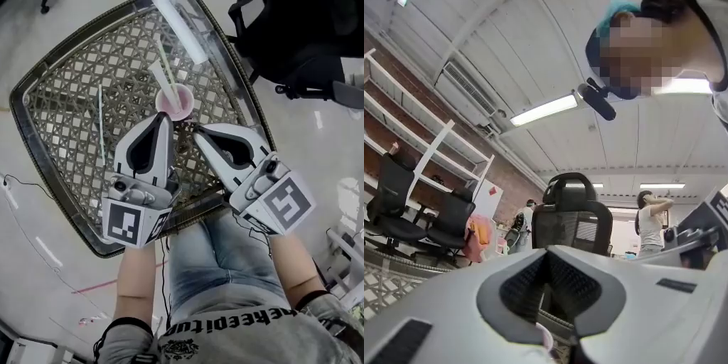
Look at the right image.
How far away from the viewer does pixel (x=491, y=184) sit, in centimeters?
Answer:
I'd estimate 208.6 cm.
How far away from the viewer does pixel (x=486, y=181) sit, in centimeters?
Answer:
I'd estimate 201.0 cm.
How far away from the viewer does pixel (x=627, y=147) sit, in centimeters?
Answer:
I'd estimate 215.2 cm.
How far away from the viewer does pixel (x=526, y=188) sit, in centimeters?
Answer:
I'd estimate 351.4 cm.
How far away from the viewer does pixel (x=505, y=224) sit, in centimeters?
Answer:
I'd estimate 281.8 cm.
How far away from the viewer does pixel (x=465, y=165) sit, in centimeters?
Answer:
I'd estimate 213.6 cm.
